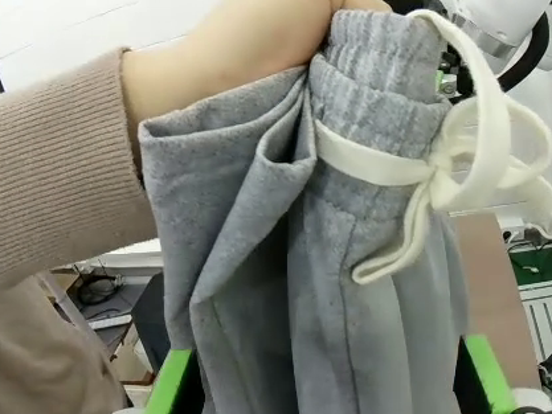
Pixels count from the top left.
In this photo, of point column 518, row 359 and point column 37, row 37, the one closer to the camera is point column 518, row 359.
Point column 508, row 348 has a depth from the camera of 0.62 m.
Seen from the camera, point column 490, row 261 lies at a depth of 0.78 m.
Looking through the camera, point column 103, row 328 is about 2.24 m away.
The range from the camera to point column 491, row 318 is 0.67 m.
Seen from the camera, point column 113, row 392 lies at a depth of 0.70 m.
